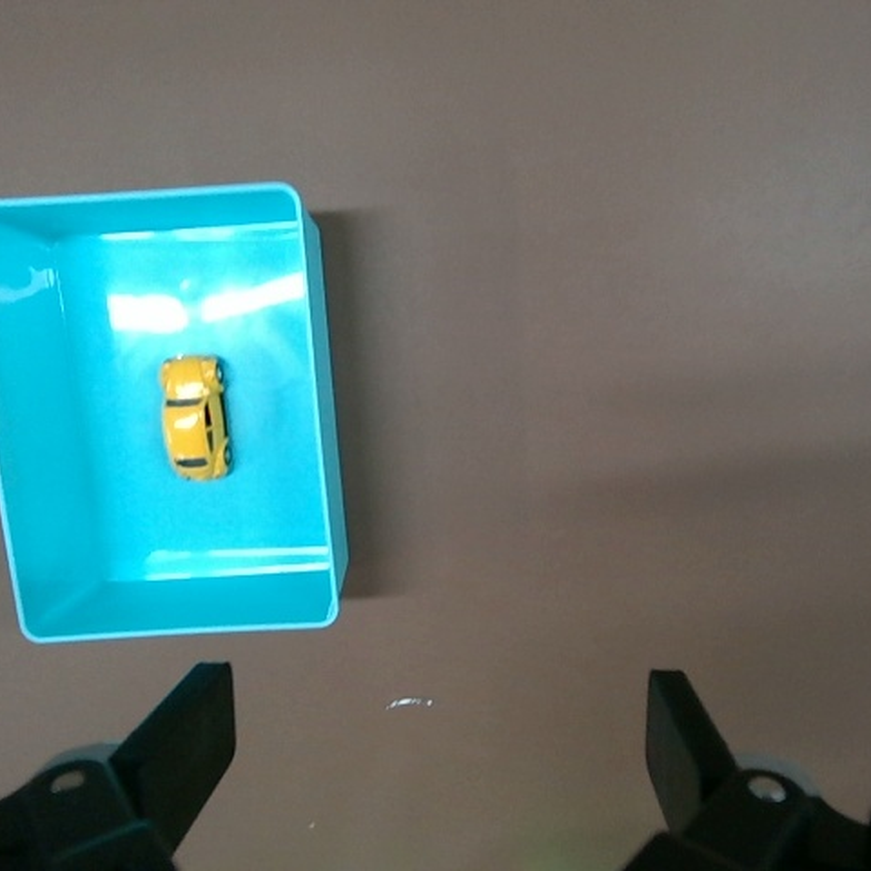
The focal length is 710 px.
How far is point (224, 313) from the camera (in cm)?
59.0
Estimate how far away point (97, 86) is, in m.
0.557
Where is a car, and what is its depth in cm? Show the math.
Location: (196, 416)
Endpoints: (188, 356), (200, 481)
Apparent size = sqrt((200 - 188)**2 + (481 - 356)**2) = 126 px
Actual size ~ 10.3 cm
Distance = focal length * actual size / apparent size = 710 * 10.3 / 126 = 58.0 cm
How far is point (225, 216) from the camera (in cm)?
54.9
